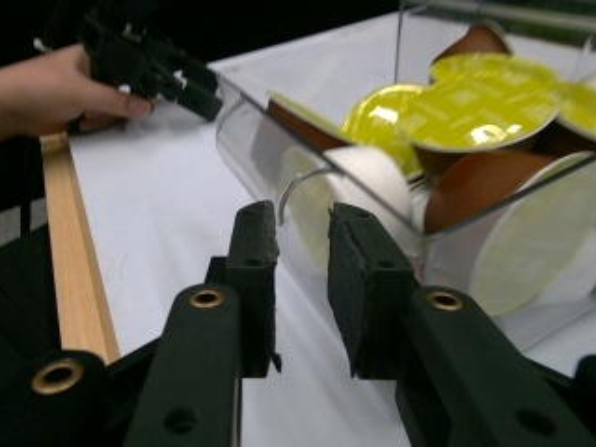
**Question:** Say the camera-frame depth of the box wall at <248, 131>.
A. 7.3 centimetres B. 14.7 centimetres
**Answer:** B.

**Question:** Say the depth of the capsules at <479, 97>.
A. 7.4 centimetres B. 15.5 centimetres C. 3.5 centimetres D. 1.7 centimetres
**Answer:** B.

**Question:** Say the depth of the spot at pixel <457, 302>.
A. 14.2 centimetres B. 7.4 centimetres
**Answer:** B.

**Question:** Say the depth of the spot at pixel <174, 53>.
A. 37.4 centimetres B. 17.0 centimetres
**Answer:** A.

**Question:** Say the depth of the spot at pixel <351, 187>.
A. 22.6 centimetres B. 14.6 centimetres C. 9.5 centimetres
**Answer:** C.

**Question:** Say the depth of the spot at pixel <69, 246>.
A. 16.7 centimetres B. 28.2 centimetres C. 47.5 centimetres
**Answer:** B.

